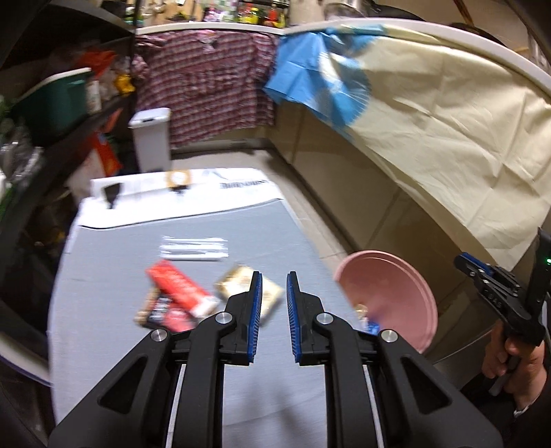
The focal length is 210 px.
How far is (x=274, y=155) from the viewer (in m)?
1.352

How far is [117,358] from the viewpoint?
0.549 ft

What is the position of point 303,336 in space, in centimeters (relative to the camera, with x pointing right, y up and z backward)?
(1.0, -4.2, -7.1)

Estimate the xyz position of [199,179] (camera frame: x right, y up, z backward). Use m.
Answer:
(-0.168, 0.100, -0.440)

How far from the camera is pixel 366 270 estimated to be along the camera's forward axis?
0.454m

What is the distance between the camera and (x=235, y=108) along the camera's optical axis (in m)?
1.081

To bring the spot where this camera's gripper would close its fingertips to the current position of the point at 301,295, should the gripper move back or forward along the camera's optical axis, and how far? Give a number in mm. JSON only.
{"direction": "back", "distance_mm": 35}

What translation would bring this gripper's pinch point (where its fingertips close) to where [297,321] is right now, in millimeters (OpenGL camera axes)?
(9, -5, 50)

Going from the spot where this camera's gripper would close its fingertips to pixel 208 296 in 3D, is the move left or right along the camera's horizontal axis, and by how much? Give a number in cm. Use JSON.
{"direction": "left", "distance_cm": 8.2}

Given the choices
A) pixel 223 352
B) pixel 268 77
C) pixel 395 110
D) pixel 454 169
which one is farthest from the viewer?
pixel 268 77

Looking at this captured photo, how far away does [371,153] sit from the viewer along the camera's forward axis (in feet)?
1.641

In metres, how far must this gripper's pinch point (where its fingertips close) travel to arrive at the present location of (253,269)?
0.189

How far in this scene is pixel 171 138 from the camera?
1.037 metres

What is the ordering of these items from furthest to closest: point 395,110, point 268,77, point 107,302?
1. point 268,77
2. point 395,110
3. point 107,302

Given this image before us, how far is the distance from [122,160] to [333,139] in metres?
1.026

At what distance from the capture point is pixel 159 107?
2.943ft

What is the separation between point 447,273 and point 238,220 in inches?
19.70

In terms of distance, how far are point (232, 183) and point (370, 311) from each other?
488 millimetres

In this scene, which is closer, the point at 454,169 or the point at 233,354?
the point at 233,354

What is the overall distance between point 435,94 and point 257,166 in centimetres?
102.1

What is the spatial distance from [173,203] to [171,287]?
213 mm

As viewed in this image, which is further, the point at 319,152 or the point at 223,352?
the point at 319,152

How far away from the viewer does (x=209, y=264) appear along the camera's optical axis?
0.309 meters

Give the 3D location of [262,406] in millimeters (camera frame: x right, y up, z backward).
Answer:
(-15, -204, -172)

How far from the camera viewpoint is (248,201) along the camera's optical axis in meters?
0.432

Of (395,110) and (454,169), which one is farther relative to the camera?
(395,110)

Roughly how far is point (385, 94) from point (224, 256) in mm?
538
